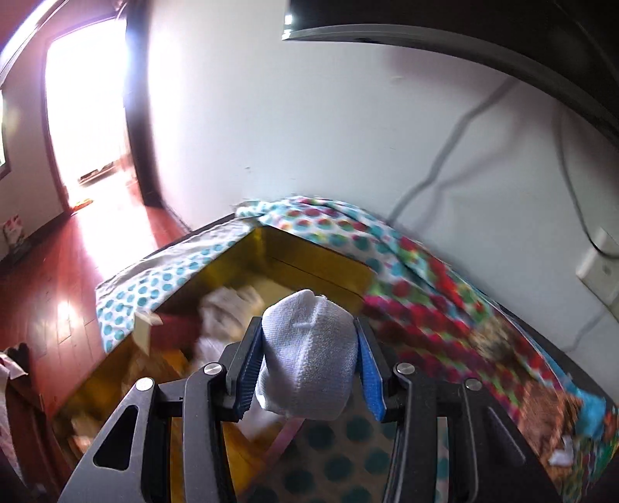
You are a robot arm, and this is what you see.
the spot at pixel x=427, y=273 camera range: 29.6 centimeters
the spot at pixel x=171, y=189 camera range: 123.4 centimeters
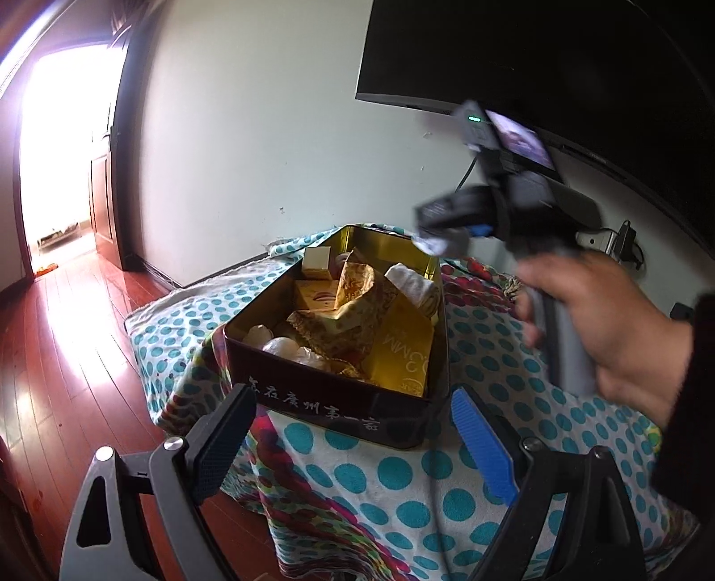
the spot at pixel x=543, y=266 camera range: 13.4 centimeters
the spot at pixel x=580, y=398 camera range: 23.4 centimeters
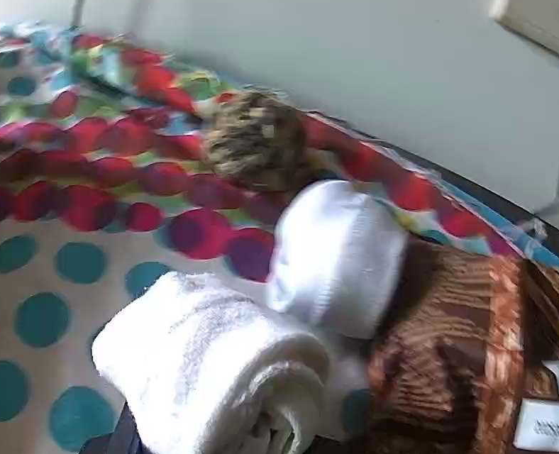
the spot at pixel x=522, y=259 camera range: 16.0 centimeters
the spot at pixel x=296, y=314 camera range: 15.8 centimeters
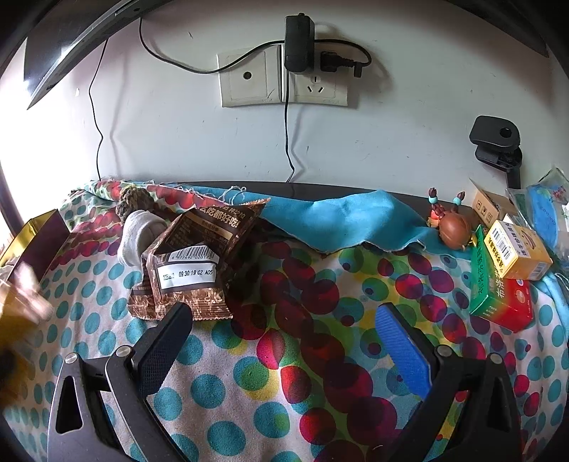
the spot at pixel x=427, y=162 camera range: 25.8 centimeters
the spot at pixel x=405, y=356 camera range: 7.0 centimeters
